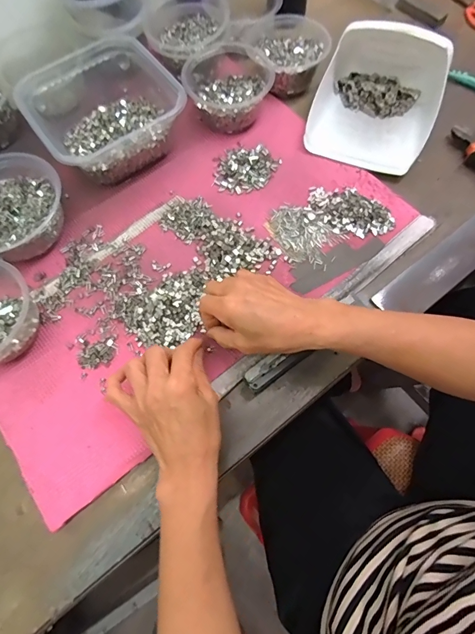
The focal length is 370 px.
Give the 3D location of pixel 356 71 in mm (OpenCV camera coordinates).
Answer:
(172, -356, 536)

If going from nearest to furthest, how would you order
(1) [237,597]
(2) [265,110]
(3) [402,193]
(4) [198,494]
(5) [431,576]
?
(4) [198,494], (5) [431,576], (3) [402,193], (2) [265,110], (1) [237,597]

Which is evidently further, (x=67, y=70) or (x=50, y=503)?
(x=67, y=70)

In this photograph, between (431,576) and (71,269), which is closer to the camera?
(431,576)

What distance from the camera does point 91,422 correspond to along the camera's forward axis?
0.380 metres

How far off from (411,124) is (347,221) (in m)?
0.195

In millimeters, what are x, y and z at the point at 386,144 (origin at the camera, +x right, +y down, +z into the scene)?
(201, -231, 496)

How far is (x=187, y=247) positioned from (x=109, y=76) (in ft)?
1.055

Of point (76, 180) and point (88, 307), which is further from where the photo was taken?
point (76, 180)

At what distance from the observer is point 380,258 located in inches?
17.16

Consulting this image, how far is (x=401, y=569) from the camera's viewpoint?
0.372m

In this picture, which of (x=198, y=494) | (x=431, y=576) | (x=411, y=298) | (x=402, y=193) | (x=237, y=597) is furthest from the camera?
(x=237, y=597)

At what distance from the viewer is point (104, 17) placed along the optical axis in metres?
0.499

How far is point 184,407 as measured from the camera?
31.4cm

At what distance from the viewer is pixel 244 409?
39.0 cm

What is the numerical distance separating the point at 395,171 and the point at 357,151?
0.059 meters

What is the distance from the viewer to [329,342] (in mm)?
327

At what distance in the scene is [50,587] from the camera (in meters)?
0.338

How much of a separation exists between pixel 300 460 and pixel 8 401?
389mm

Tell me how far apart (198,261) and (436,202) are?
311mm

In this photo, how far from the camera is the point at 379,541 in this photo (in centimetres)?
41.3

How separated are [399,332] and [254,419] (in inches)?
6.58

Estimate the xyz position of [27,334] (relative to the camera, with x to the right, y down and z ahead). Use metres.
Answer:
(-0.224, 0.019, 0.394)
